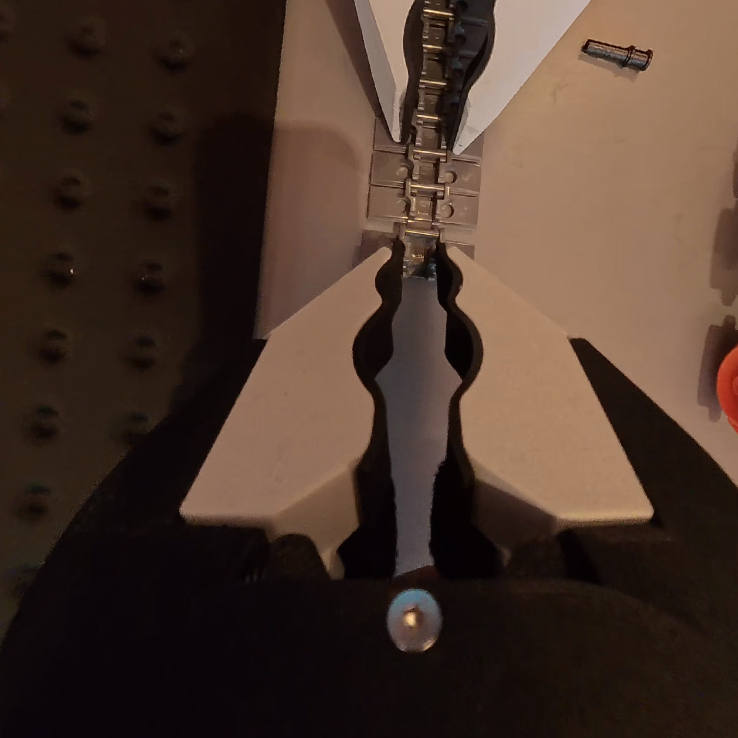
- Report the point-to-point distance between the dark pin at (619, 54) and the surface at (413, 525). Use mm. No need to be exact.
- 184 mm
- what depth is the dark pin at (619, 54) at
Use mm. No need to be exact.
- 145 mm
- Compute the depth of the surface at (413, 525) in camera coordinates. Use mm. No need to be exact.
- 175 mm
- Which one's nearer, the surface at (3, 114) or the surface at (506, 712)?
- the surface at (506, 712)
